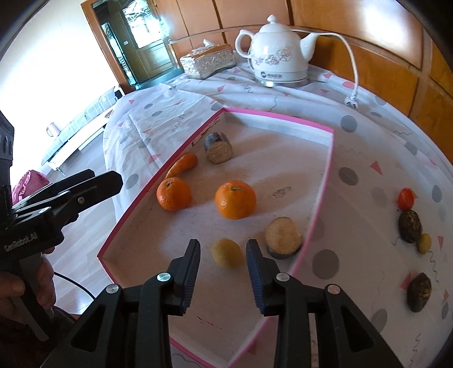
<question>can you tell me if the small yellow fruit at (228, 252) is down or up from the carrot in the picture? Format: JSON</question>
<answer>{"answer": "down"}</answer>
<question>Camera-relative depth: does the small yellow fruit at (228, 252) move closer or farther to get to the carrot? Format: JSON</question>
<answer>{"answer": "farther"}</answer>
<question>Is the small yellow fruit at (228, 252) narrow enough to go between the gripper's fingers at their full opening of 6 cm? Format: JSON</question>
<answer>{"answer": true}</answer>
